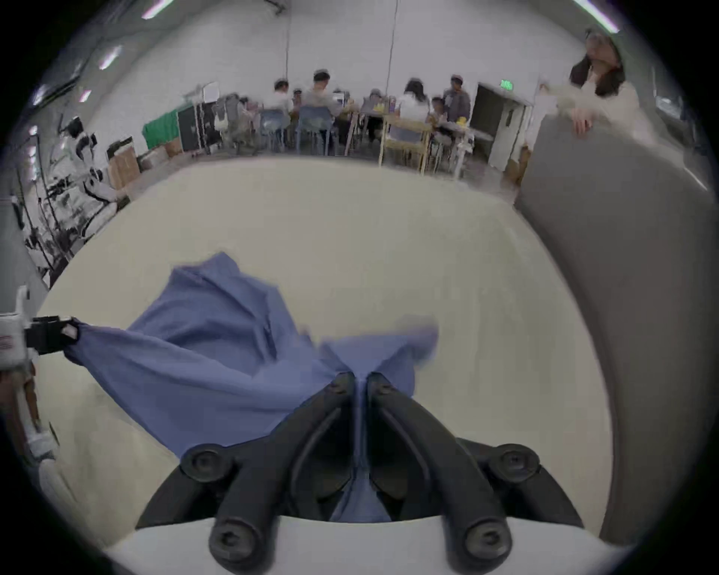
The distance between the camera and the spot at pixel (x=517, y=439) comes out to 198 millimeters.
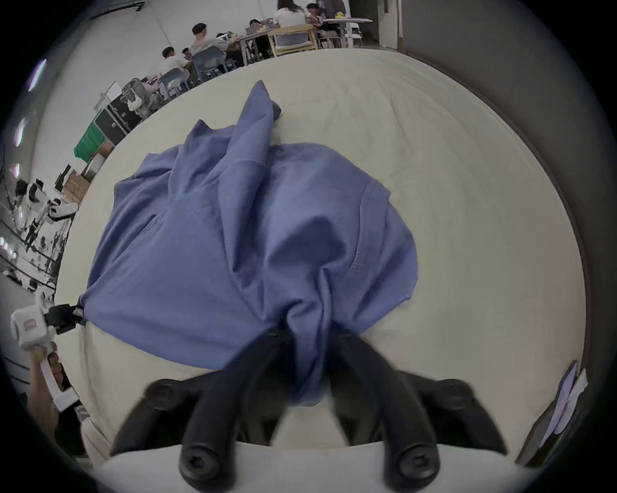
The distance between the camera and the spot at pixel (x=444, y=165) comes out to 162 millimeters.
